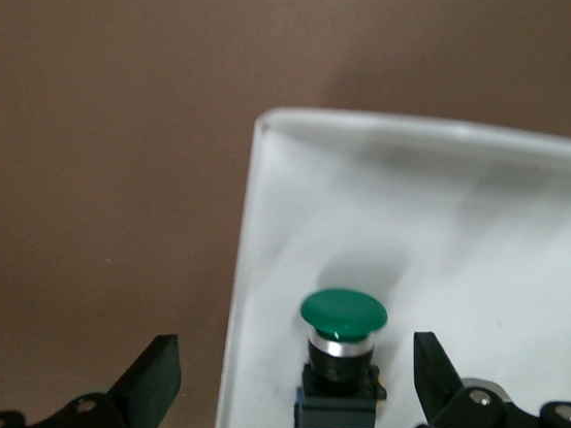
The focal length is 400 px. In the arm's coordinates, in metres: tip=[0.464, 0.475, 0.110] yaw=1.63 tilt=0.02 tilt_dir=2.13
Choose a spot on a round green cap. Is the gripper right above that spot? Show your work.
Round green cap: at (344, 316)
Going straight down, the gripper lands at: (302, 267)
Offset right in the picture ≈ 0.024 m
Offset up in the picture ≈ -0.014 m
Picture right, in the arm's axes = (cos(yaw), sin(yaw)) = (cos(1.63), sin(1.63)) = (-0.059, 0.998)
Picture up, in the arm's axes = (-sin(yaw), cos(yaw)) = (-0.998, -0.059)
Move = offset right × picture right + offset up × picture up = 0.024 × (-0.059, 0.998) + (-0.014) × (-0.998, -0.059) = (0.013, 0.025) m
New position = tip + move = (0.464, 0.475) + (0.013, 0.025) = (0.477, 0.500) m
Distance to move = √(0.013² + 0.025²) = 0.028 m
Lined up (within 0.02 m)? 0.028 ≥ 0.02, so no
